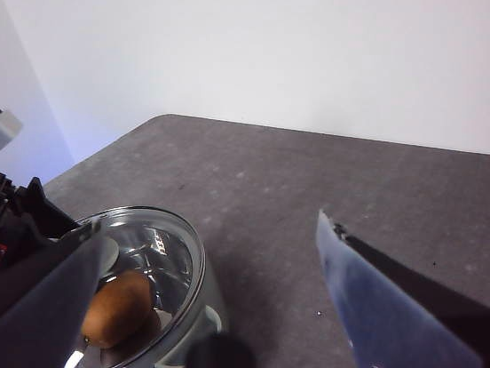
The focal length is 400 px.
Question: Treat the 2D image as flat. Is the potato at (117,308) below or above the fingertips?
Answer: below

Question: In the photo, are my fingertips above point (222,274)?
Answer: yes

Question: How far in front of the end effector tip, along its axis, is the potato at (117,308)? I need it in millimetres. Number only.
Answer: 227

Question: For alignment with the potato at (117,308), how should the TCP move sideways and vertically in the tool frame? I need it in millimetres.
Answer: left by 102, down by 239

